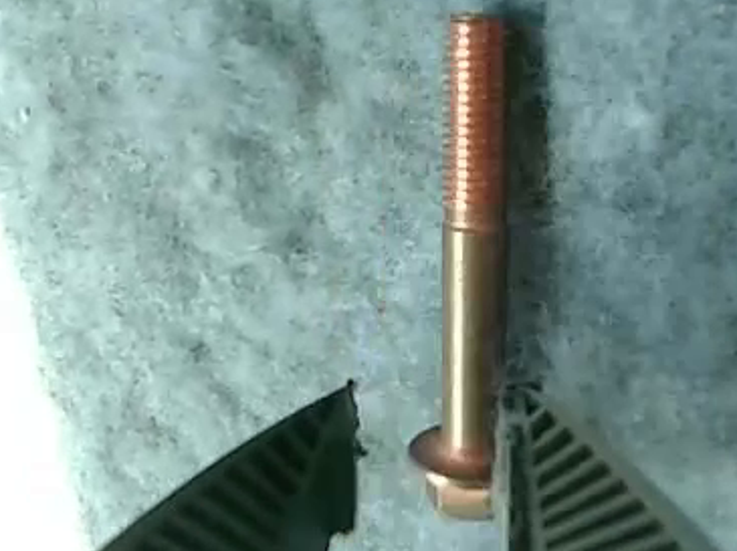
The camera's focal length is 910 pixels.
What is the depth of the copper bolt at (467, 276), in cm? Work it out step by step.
Actual span ~ 7.4 cm
Opposite edges: (447, 511), (490, 16)
Span in pixels = sqrt((490 - 447)**2 + (511 - 16)**2) = 497 px
Distance = focal length * actual span / span in pixels = 910 * 7.4 / 497 = 13.5 cm
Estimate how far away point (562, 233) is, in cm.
13.3
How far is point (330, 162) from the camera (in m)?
0.149
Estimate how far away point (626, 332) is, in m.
0.133
